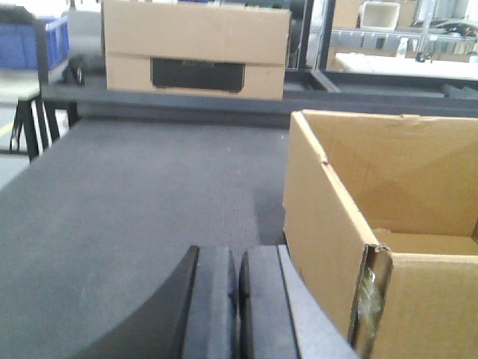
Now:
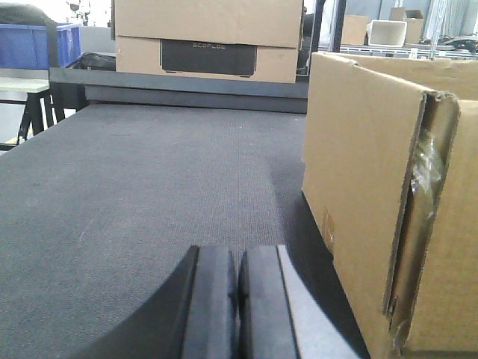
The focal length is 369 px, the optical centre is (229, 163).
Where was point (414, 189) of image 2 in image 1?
[359, 316]
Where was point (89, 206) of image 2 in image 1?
[88, 257]
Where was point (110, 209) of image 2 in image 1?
[107, 260]
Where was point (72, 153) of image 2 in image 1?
[69, 189]
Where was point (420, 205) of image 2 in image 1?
[364, 328]
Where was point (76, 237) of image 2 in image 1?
[77, 295]
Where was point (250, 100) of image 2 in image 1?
[239, 116]
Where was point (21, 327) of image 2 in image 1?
out of view
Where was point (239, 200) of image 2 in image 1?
[226, 243]
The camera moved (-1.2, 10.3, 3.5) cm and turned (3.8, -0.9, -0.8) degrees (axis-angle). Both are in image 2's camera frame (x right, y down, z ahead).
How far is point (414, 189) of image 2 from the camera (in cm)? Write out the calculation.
Same point in image 1: (359, 316)
Lens distortion: small
Corrected for the turn = (359, 316) rotated by (-3.8, 0.9, 0.8) degrees = (367, 348)
Shift in y = 348 - 189 = 159 px
Pixels from centre = 348 - 163 = 185 px
Depth = (focal length * move down - pixels from centre * move ahead) / shift = (369 * 10.3 - 185 * 3.5) / 159 = (3800.7 - 647.5) / 159 = 3153.2 / 159 = 19.8 cm
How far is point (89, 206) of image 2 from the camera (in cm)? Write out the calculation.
Same point in image 1: (88, 257)
Lens distortion: small
Corrected for the turn = (88, 257) rotated by (-3.8, 0.9, 0.8) degrees = (90, 281)
Shift in y = 281 - 206 = 75 px
Pixels from centre = 281 - 163 = 118 px
Depth = (focal length * move down - pixels from centre * move ahead) / shift = (369 * 10.3 - 118 * 3.5) / 75 = (3800.7 - 413) / 75 = 3387.7 / 75 = 45.2 cm
